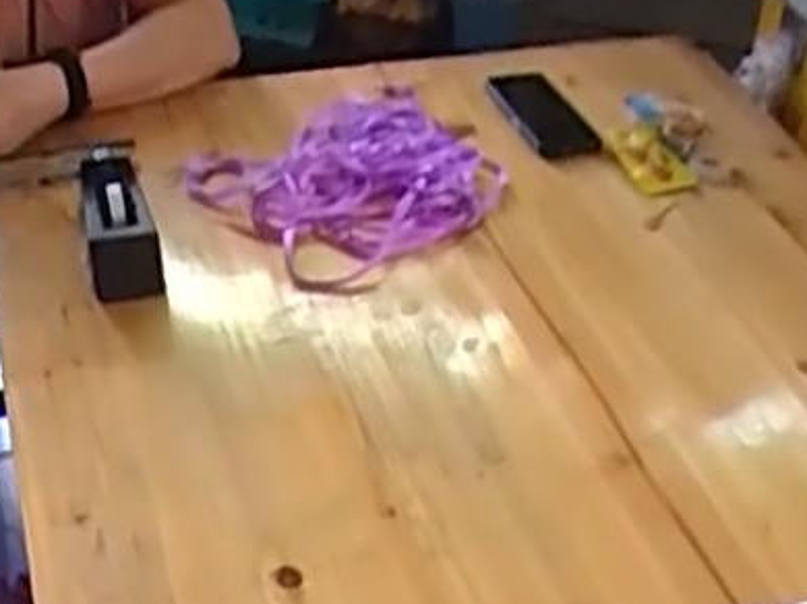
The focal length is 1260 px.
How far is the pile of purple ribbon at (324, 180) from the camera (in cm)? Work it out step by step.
Endpoints: (183, 170), (504, 188)
Physical size ~ 31.6 cm
Size in the image = sqrt((504 - 183)**2 + (188 - 170)**2) = 322 px
Distance = focal length * physical size / size in the image = 1260 * 31.6 / 322 = 123.7 cm
